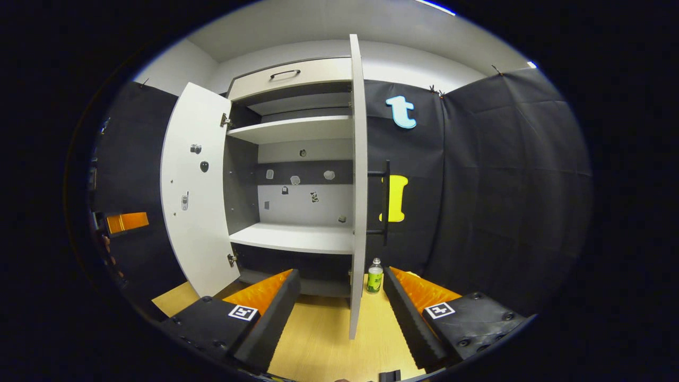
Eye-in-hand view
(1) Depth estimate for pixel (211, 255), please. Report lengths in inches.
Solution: 17.0in
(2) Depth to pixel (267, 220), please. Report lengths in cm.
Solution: 80.0cm
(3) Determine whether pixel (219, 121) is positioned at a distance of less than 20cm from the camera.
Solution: No
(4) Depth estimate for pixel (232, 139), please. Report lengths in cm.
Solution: 56.0cm
